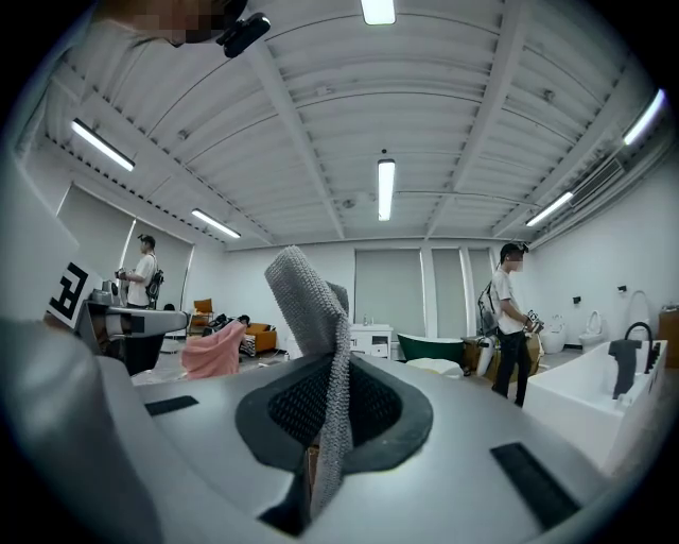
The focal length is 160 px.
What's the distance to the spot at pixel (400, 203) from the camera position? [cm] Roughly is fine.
Estimated at 255 centimetres.
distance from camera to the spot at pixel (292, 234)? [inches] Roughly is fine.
About 151 inches from the camera.
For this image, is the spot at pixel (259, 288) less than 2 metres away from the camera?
no
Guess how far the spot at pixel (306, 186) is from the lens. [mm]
Roughly 2256 millimetres from the viewpoint.
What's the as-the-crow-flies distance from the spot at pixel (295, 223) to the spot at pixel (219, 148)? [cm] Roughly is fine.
Roughly 206 centimetres.
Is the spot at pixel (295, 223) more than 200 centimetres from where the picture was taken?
yes
